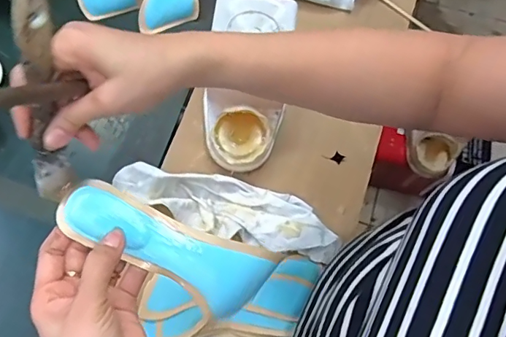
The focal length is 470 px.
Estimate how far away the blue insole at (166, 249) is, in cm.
35.1
